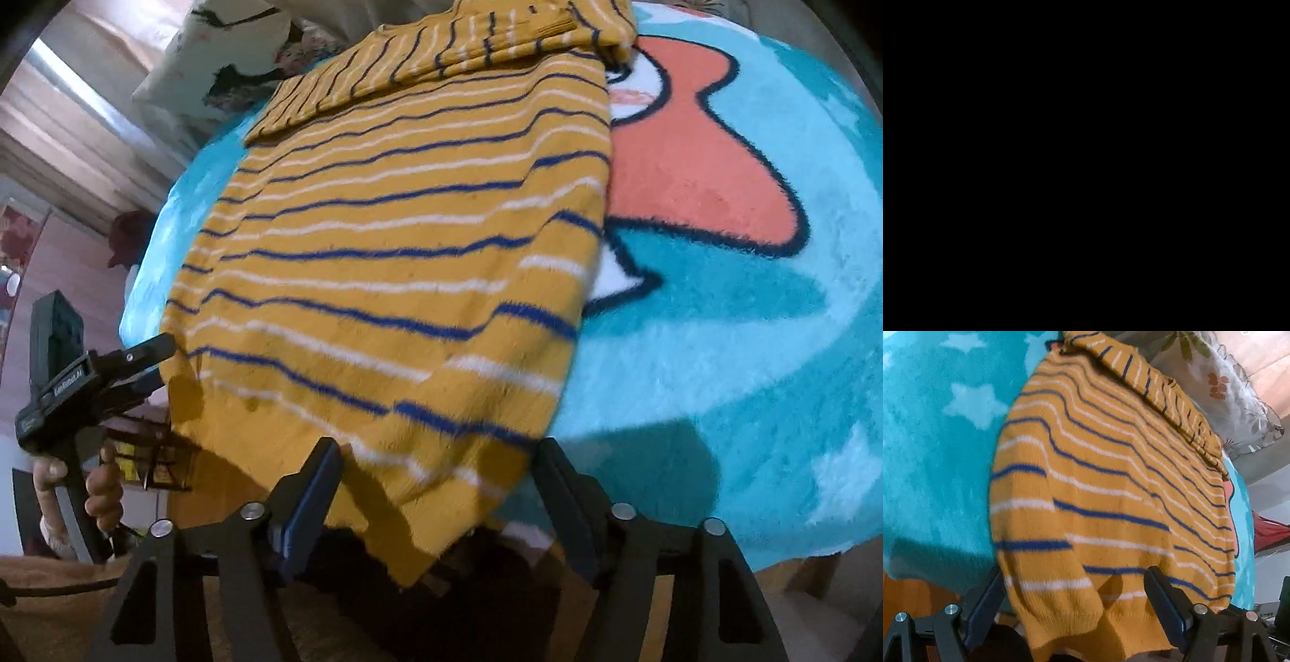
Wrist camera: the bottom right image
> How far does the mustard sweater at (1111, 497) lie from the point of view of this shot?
around 5.8 inches
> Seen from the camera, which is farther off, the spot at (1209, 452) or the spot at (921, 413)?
the spot at (1209, 452)
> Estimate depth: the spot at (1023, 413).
around 5.1 inches
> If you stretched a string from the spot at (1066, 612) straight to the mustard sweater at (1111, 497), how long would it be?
around 3.4 inches
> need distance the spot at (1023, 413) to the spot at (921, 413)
around 3.3 inches
